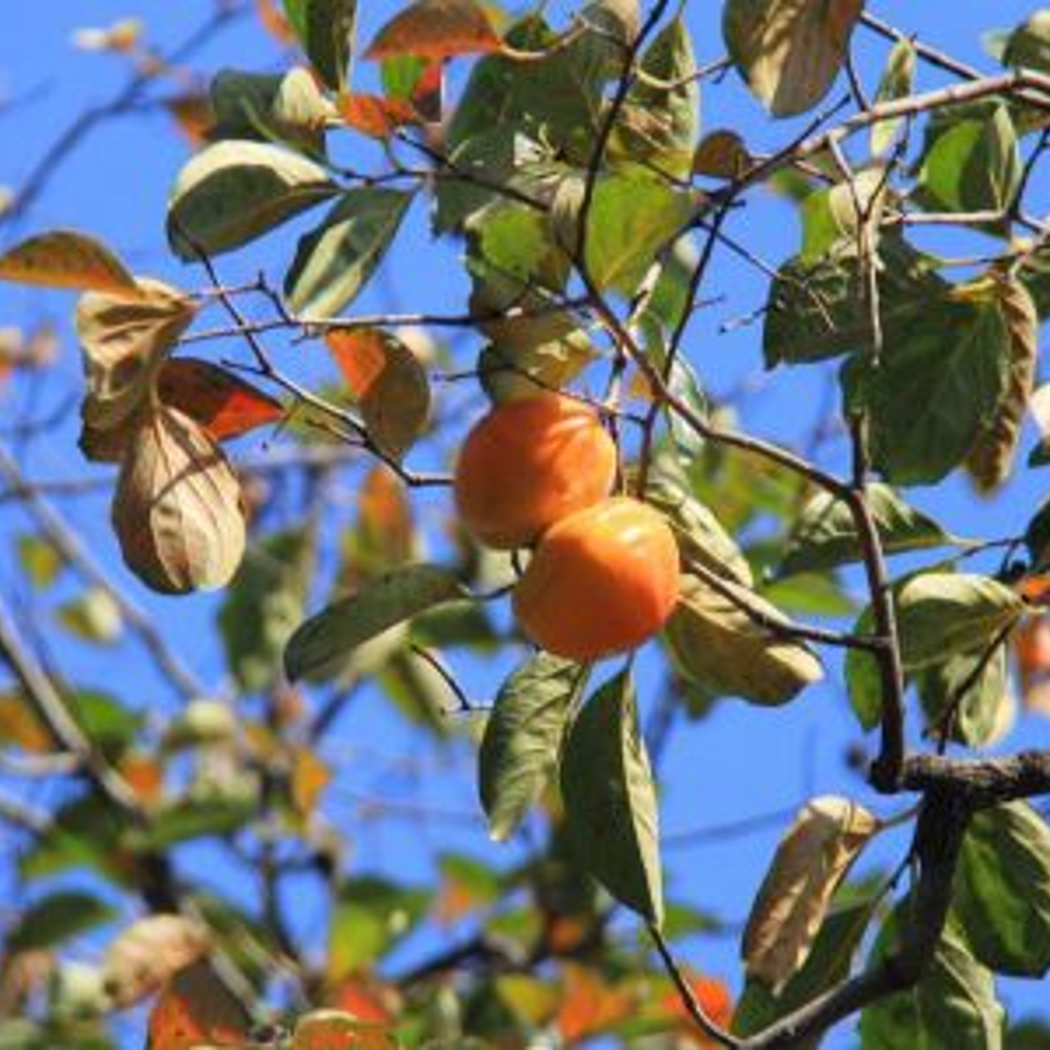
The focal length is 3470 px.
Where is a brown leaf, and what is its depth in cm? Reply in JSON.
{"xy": [803, 887], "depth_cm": 140.9}
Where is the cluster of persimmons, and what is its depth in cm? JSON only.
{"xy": [568, 526], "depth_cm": 133.3}
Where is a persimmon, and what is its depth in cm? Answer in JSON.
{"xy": [600, 582], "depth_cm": 130.5}
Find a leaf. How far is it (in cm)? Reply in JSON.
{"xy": [614, 799], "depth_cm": 139.7}
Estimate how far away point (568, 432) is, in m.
1.35
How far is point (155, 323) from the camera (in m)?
1.36
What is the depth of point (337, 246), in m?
1.41
